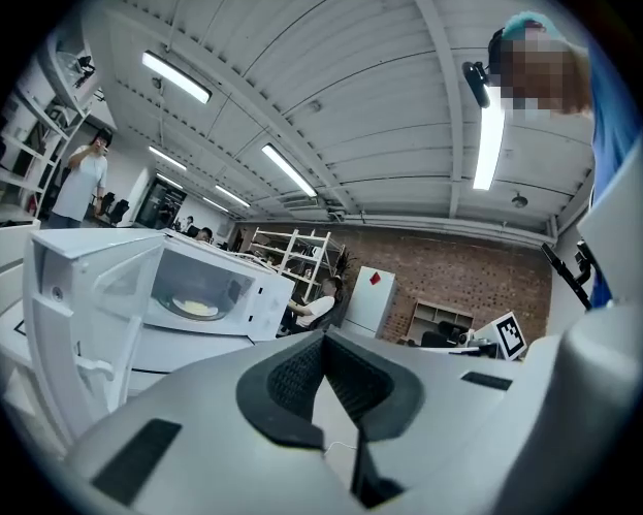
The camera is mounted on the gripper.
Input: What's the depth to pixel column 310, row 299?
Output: 283.2 cm
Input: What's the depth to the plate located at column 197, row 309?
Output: 39.8 cm
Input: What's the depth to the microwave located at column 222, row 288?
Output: 61.3 cm
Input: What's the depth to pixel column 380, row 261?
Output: 277.7 cm
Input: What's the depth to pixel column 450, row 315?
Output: 183.1 cm
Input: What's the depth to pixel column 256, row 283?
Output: 48.0 cm
